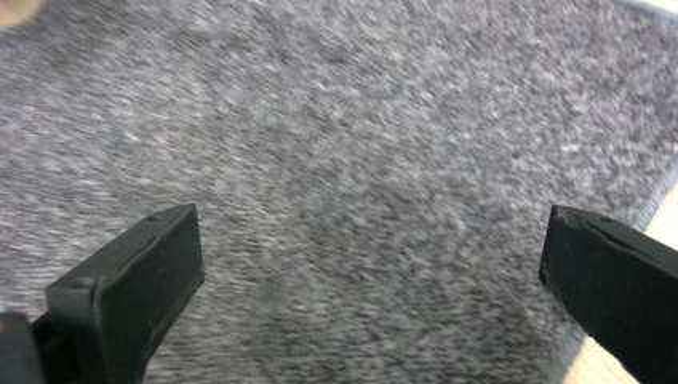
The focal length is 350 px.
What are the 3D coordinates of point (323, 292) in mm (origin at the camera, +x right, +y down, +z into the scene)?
(-5, 34, 118)

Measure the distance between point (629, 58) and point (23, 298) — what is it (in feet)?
0.858

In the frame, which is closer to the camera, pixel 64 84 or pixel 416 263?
pixel 416 263

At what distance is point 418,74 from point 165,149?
0.113m

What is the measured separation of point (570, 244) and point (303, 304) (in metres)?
0.079

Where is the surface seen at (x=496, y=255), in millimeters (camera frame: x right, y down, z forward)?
(55, 22, 121)

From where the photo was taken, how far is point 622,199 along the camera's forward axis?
129mm

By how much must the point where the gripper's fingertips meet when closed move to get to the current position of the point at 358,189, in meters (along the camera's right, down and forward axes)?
(-0.001, -0.007, 0.020)

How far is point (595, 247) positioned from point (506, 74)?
0.348ft

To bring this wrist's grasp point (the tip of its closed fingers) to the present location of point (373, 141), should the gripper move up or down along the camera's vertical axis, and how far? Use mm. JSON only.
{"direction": "up", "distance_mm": 27}

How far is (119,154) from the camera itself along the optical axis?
0.142 m

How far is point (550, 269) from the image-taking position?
8.6cm

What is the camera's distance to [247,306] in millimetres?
116

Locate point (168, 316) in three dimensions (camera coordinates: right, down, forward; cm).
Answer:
(-3.5, 2.6, 7.1)

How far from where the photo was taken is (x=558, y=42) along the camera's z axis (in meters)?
0.162

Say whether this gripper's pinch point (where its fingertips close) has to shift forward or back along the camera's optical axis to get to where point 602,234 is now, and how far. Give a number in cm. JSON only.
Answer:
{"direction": "back", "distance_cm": 4.0}

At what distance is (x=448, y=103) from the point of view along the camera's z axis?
0.149 meters

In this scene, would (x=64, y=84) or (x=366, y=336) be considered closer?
(x=366, y=336)

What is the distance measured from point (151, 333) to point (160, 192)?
0.268 ft

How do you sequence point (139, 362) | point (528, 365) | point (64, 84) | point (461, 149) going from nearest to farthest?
point (139, 362), point (528, 365), point (461, 149), point (64, 84)

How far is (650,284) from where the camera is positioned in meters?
0.062

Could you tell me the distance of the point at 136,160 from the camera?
141 mm

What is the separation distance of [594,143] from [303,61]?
0.419ft

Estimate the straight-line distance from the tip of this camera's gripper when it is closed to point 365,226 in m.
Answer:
0.016

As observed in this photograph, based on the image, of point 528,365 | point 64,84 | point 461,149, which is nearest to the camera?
point 528,365

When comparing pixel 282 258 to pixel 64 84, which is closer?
pixel 282 258

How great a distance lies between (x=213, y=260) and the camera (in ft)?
0.404
